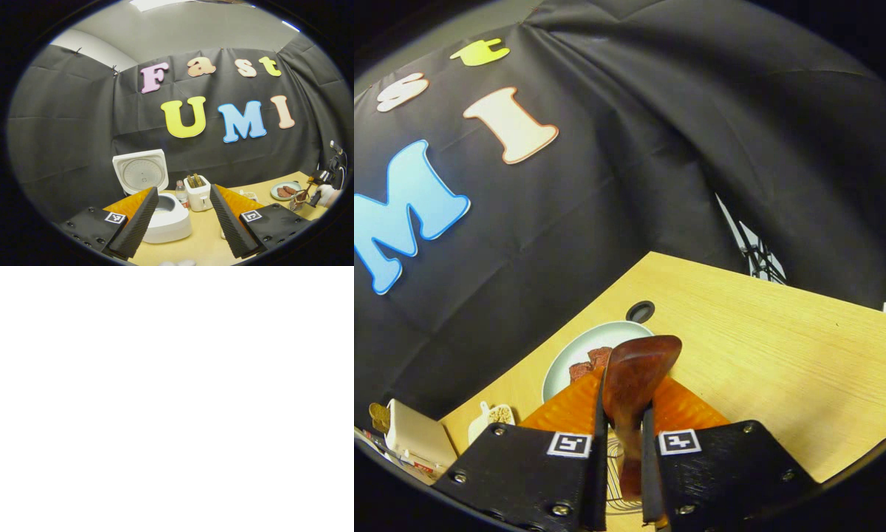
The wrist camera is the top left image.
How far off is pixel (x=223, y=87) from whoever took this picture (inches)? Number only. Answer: 32.8
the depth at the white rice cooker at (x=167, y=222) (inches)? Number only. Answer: 11.7
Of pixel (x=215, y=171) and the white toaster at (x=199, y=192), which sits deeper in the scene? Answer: pixel (x=215, y=171)
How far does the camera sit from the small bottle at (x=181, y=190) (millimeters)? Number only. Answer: 581
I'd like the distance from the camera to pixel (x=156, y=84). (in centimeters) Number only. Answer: 99.5
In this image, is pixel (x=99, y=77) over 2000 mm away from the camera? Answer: no
